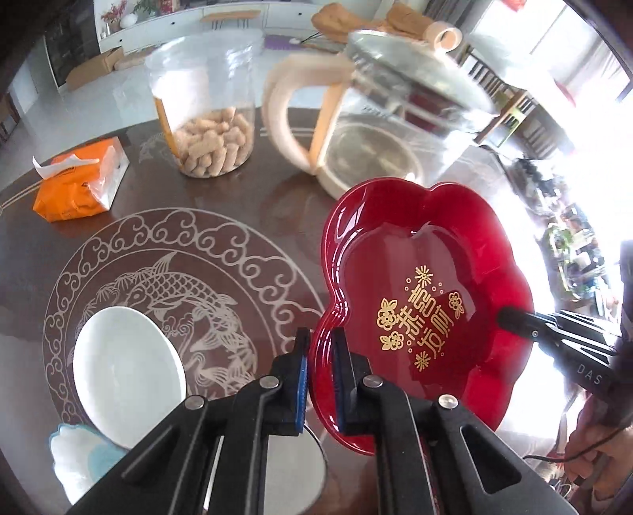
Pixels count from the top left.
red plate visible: yes
